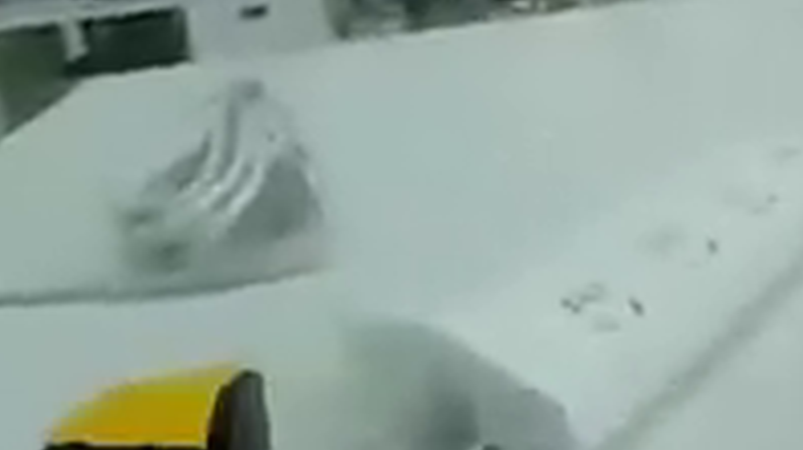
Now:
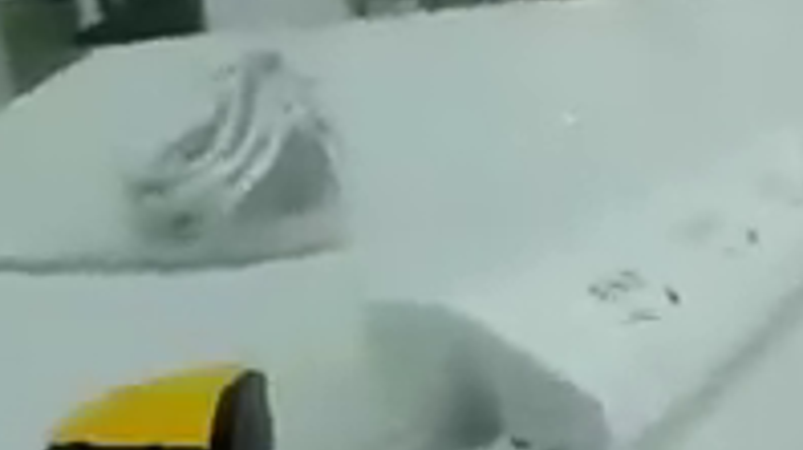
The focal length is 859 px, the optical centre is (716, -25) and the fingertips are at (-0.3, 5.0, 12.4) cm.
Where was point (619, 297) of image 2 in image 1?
[588, 309]
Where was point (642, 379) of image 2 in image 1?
[609, 386]
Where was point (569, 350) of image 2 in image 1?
[540, 362]
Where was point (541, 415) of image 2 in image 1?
[510, 421]
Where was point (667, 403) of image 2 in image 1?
[631, 409]
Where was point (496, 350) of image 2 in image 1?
[472, 364]
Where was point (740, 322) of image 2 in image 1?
[700, 330]
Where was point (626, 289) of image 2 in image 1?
[594, 301]
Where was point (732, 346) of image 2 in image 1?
[692, 354]
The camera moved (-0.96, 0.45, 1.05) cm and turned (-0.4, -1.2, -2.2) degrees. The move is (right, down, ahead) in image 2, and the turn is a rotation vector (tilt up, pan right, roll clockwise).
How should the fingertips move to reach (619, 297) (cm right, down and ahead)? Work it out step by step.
Match in image 1: (588, 309)
Lens distortion: too large to triangulate
Depth by eye ≈ 21.5 cm
Right of the camera ≈ -2.6 cm
Down from the camera ≈ 8.5 cm
Offset = (right, down, depth) - fingertips = (-2.6, 8.5, 21.5) - (-0.3, 5.0, 12.4) = (-2.3, 3.5, 9.1) cm
Between the fingers? no
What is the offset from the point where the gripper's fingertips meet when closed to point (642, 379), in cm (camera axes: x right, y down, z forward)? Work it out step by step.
Match in image 1: (609, 386)
Lens distortion: too large to triangulate
Depth by eye ≈ 19.3 cm
Right of the camera ≈ -1.8 cm
Down from the camera ≈ 9.9 cm
Offset = (right, down, depth) - fingertips = (-1.8, 9.9, 19.3) - (-0.3, 5.0, 12.4) = (-1.5, 4.9, 6.9) cm
Between the fingers? no
